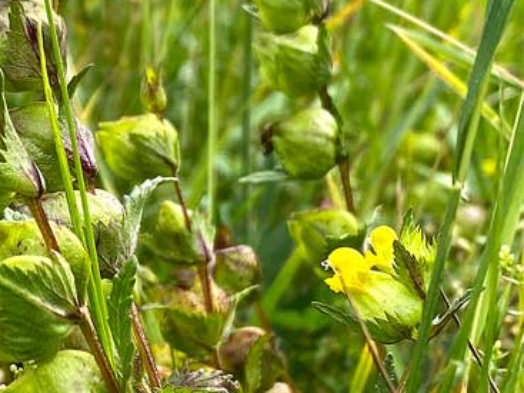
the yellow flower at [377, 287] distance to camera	224 mm
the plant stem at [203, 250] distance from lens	261 mm
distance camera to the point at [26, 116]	216 mm
